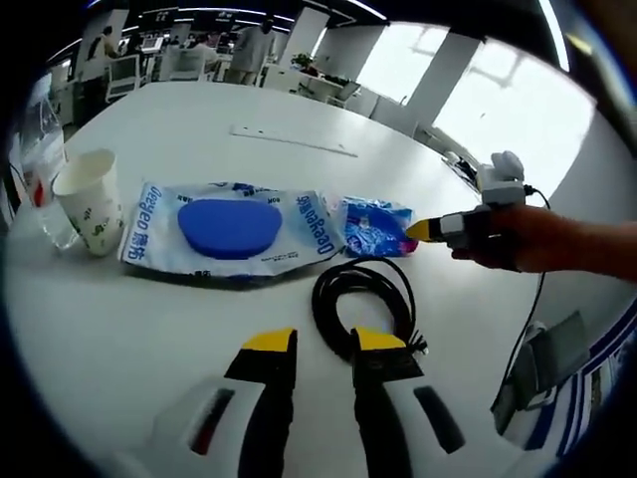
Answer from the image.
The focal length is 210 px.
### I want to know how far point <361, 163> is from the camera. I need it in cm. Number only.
45.1

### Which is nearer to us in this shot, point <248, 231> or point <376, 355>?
point <376, 355>

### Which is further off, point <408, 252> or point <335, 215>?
point <408, 252>

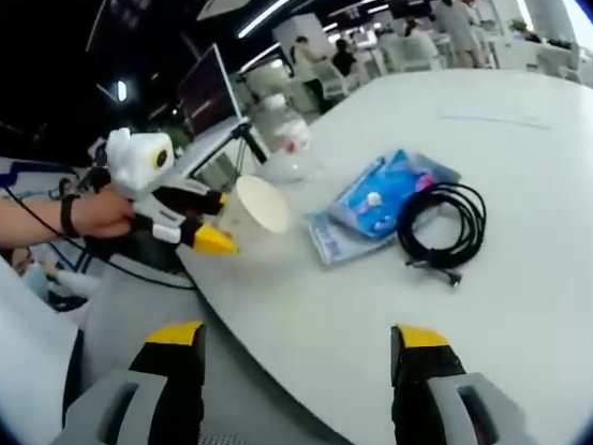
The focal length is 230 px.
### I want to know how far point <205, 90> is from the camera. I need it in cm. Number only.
56.2

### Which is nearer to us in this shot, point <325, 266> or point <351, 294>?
point <351, 294>

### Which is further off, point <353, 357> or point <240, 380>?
point <240, 380>

